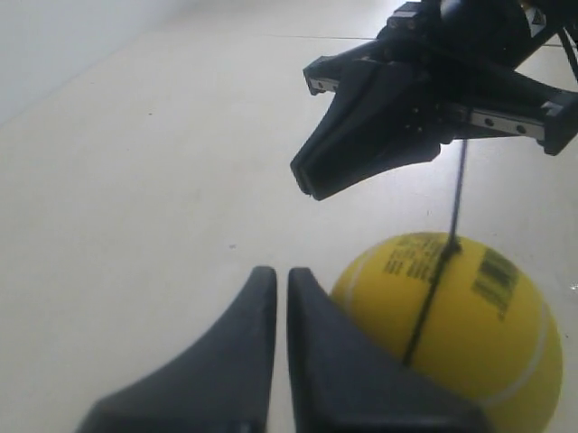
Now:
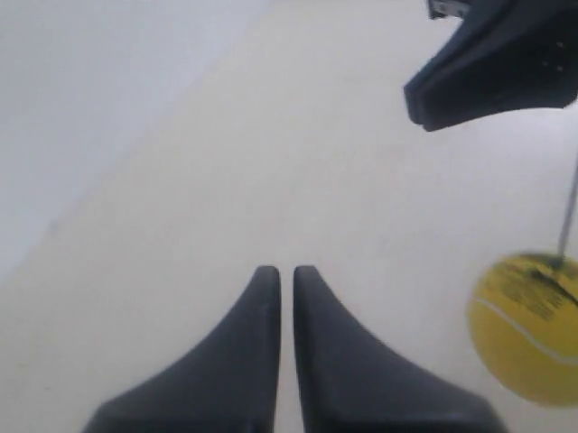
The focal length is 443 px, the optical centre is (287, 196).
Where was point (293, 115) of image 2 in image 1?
[143, 128]
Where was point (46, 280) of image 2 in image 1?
out of view
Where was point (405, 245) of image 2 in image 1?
[263, 249]
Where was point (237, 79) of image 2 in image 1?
[79, 96]
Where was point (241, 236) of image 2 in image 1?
[68, 259]
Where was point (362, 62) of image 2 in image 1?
[219, 80]
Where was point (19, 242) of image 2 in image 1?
out of view
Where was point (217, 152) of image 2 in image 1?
[46, 169]
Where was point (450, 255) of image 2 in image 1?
[309, 254]
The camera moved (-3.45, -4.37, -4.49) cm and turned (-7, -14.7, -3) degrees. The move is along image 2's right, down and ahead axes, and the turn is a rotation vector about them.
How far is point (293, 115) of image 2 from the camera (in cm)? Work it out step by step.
Match in image 1: (143, 128)
Lens distortion: small
With the camera's turn undone = (143, 128) rotated by (7, 14.7, 3) degrees = (264, 71)
Disparity in y = 71 - 115 = -44 px
Pixels from centre = 71 - 196 = -125 px
Depth = (focal length × move down - pixels from centre × move ahead) / disparity = (443 × (-4.37) - (-125) × (-4.49)) / (-44) = (-1935.91 - 561.25) / (-44) = -2497.16 / (-44) = 56.8 cm
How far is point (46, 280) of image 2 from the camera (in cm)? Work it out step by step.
Match in image 1: out of view, so can't triangulate
Depth ≈ 46.6 cm
